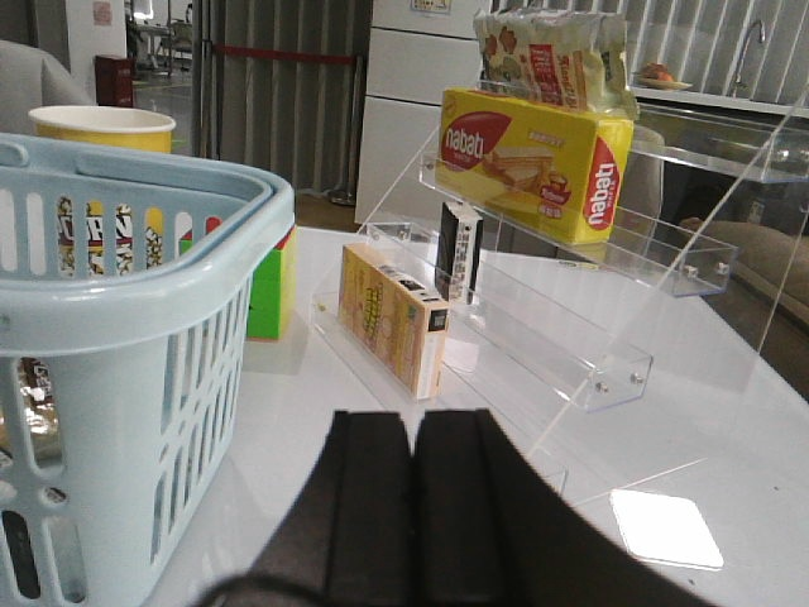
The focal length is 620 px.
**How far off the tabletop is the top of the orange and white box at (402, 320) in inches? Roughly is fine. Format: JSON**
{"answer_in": 3}

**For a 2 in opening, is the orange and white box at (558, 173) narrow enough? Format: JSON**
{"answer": false}

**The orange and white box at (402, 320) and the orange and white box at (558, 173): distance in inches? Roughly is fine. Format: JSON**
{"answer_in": 7}

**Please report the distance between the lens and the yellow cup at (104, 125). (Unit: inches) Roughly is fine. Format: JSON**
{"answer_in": 23}

